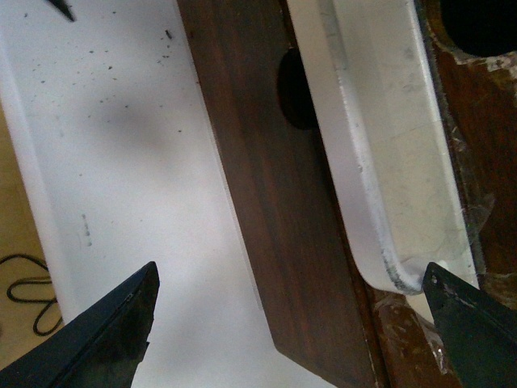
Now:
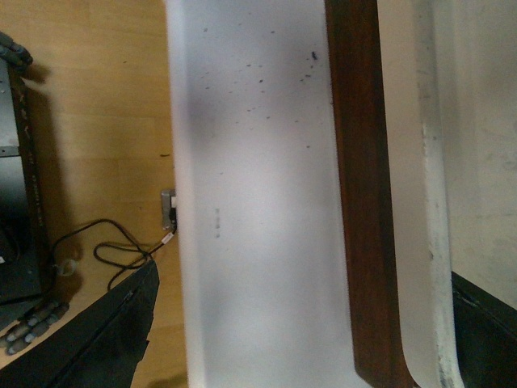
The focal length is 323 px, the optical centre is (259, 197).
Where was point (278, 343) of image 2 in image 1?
[186, 342]
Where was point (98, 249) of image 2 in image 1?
[13, 289]
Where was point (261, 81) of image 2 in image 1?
[110, 67]
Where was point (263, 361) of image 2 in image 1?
[173, 365]
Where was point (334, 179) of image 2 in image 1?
[215, 159]
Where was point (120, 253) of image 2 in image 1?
[41, 287]
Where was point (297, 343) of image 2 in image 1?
[208, 336]
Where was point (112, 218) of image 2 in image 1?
[23, 252]
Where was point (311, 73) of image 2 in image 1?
[168, 53]
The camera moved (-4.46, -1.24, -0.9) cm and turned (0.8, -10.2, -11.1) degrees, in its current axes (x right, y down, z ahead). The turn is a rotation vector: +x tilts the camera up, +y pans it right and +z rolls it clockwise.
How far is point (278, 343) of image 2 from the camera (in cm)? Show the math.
In image 1: (186, 342)
Lens distortion: small
With the camera's turn undone = (186, 342) rotated by (-0.8, 10.2, 11.1) degrees = (218, 332)
Disparity in x = 218 - 278 = -60 px
Pixels from centre = 218 - 259 = -41 px
Depth = (focal length * move right - pixels from centre * move ahead) / disparity = (323 * (-4.46) - (-41) * (-0.9)) / (-60) = (-1440.58 - 36.9) / (-60) = -1477.48 / (-60) = 24.6 cm
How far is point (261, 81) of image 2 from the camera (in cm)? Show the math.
In image 1: (110, 67)
Lens distortion: small
With the camera's turn undone = (110, 67) rotated by (-0.8, 10.2, 11.1) degrees = (200, 60)
Disparity in x = 200 - 261 = -61 px
Pixels from centre = 200 - 259 = -59 px
Depth = (focal length * move right - pixels from centre * move ahead) / disparity = (323 * (-4.46) - (-59) * (-0.9)) / (-61) = (-1440.58 - 53.1) / (-61) = -1493.68 / (-61) = 24.5 cm
